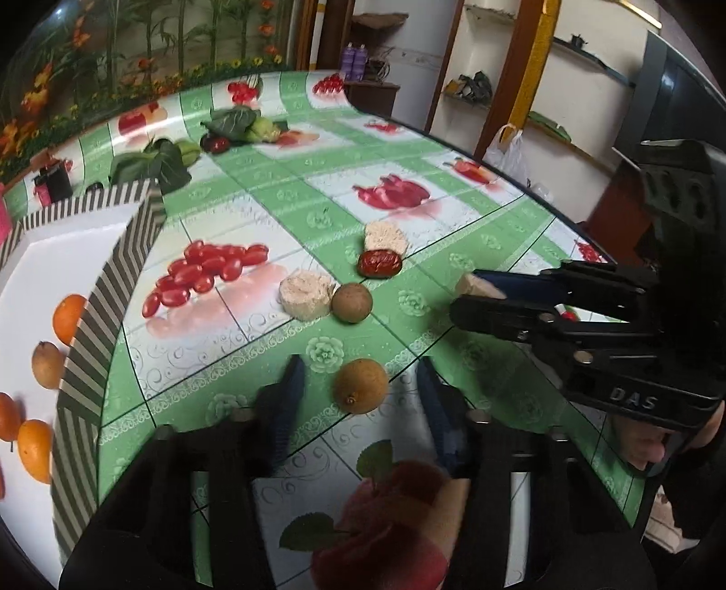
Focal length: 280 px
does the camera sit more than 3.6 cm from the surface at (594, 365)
Yes.

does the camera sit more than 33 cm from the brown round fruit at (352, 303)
No.

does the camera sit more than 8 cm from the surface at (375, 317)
Yes.

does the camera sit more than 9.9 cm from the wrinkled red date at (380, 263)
Yes.

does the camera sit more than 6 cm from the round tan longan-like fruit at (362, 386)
Yes.

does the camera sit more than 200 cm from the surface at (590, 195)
No.

